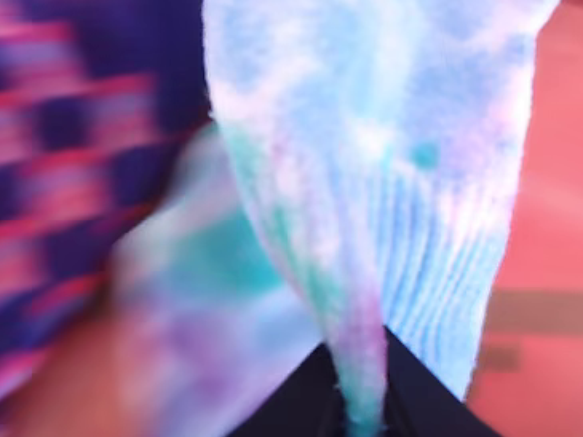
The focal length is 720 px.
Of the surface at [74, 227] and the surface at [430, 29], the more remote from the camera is the surface at [74, 227].
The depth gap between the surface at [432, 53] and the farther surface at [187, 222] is 0.05 meters.
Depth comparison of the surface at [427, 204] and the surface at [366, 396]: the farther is the surface at [427, 204].
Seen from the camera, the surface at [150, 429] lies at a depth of 0.21 meters.
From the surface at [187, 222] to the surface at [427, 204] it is 0.08 meters.
